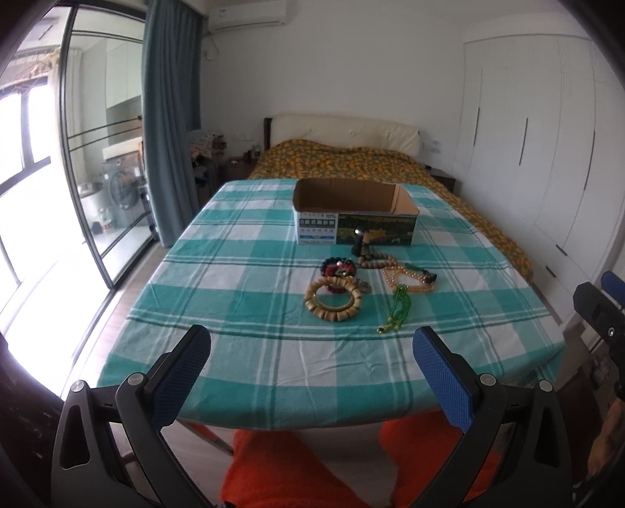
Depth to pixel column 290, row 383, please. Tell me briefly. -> Pixel column 290, row 383 lies at roughly 27.7 centimeters from the camera.
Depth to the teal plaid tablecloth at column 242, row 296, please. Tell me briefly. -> The teal plaid tablecloth at column 242, row 296 lies at roughly 40.5 centimeters from the camera.
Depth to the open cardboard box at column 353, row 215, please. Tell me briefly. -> The open cardboard box at column 353, row 215 lies at roughly 50.4 centimeters from the camera.
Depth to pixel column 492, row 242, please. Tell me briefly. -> Pixel column 492, row 242 lies at roughly 116.2 centimeters from the camera.
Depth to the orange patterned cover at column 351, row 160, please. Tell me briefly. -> The orange patterned cover at column 351, row 160 lies at roughly 222.9 centimeters from the camera.
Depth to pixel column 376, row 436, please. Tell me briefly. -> Pixel column 376, row 436 lies at roughly 75.8 centimeters from the camera.
